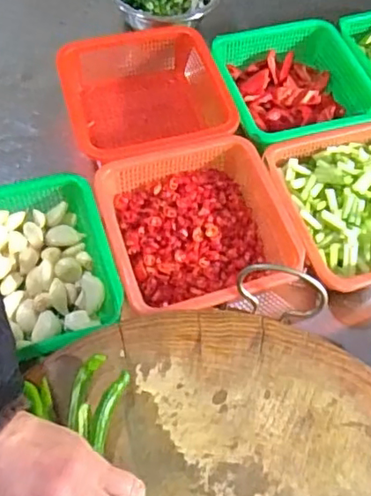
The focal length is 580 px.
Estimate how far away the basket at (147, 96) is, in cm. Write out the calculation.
Endpoints: (66, 109), (221, 75)
Real size ≈ 18.6 cm
Size in pixels = √((221 − 66)² + (109 − 75)²) = 159 px
Distance = focal length × real size / size in pixels = 580 × 18.6 / 159 = 67.8 cm
